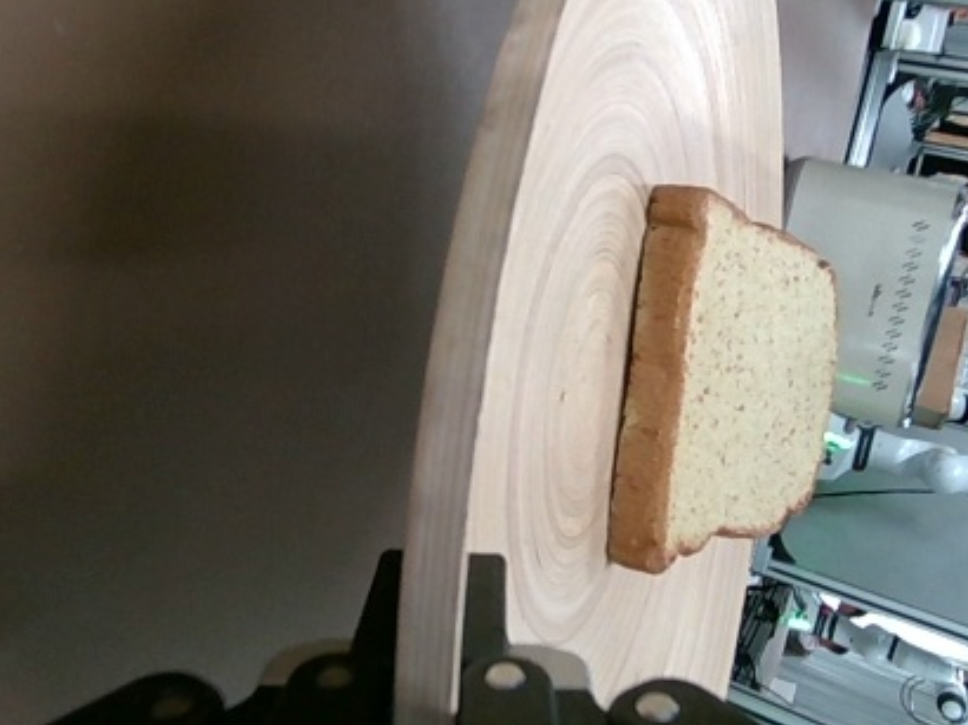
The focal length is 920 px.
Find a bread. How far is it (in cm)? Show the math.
Pixel: (735, 319)
Opposite edges: (708, 537), (750, 223)
Apparent span = √((750 − 708)² + (537 − 223)²) = 317 px
Real span ≈ 9.6 cm
Distance = focal length × real span / apparent span = 920 × 9.6 / 317 = 27.9 cm
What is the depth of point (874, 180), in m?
0.895
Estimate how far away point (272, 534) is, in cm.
26.4
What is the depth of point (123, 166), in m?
0.188
